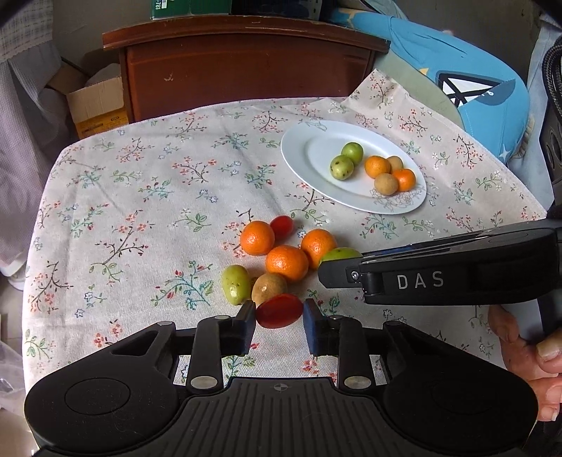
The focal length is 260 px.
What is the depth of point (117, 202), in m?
0.244
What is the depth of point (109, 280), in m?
0.189
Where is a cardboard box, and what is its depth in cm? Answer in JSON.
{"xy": [95, 105], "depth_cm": 37.0}
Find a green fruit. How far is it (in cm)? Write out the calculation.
Position in the image: (234, 284)
Opposite edges: (222, 288), (252, 280)
Size in pixels = sqrt((252 - 222)^2 + (288 - 280)^2) = 31 px
Actual size ≈ 2.4 cm
Depth = focal length * actual size / size in pixels = 260 * 2.4 / 31 = 20.1 cm
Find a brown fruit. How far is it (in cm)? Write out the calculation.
Position in the image: (269, 288)
Opposite edges: (251, 294), (284, 278)
Size in pixels = sqrt((284 - 251)^2 + (294 - 278)^2) = 37 px
Actual size ≈ 2.6 cm
Depth = focal length * actual size / size in pixels = 260 * 2.6 / 37 = 18.3 cm
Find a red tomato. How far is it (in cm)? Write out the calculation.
Position in the image: (282, 227)
Opposite edges: (278, 216), (286, 236)
Size in pixels = sqrt((286 - 278)^2 + (236 - 216)^2) = 22 px
Actual size ≈ 2.0 cm
Depth = focal length * actual size / size in pixels = 260 * 2.0 / 22 = 23.6 cm
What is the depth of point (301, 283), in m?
0.215
